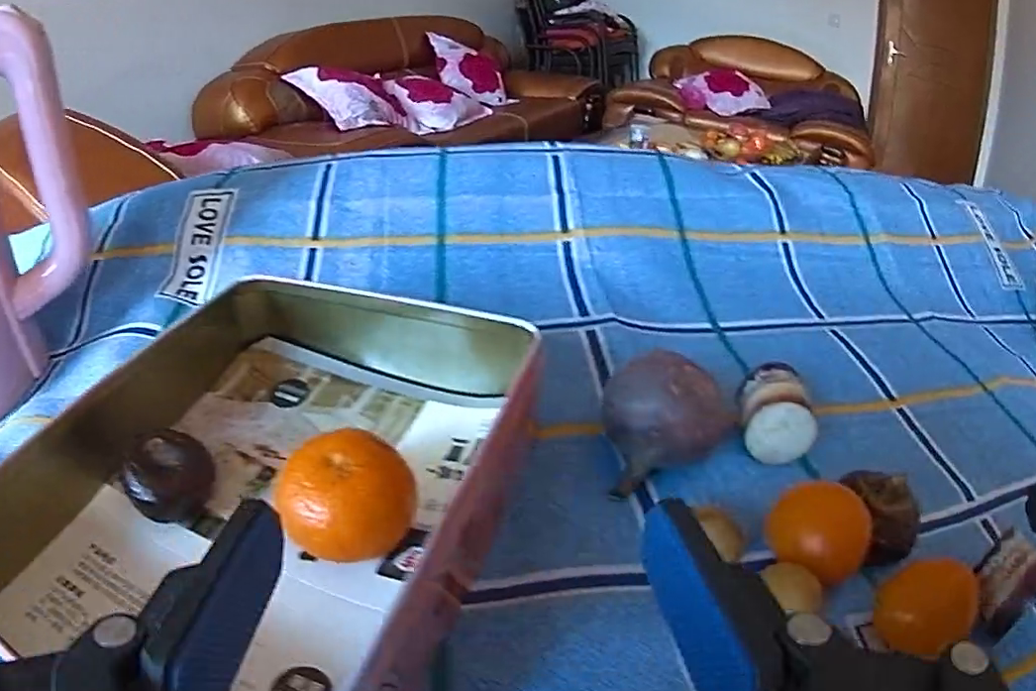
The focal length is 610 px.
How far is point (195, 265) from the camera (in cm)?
35.3
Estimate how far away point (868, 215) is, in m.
0.372
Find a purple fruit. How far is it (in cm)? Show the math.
Position in the image: (667, 413)
Endpoints: (609, 438), (715, 383)
Size in pixels = sqrt((715 - 609)^2 + (438 - 383)^2) = 119 px
Physical size ≈ 4.4 cm
Distance from the camera = focal length * physical size / size in pixels = 610 * 4.4 / 119 = 22.6 cm
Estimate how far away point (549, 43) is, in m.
3.526
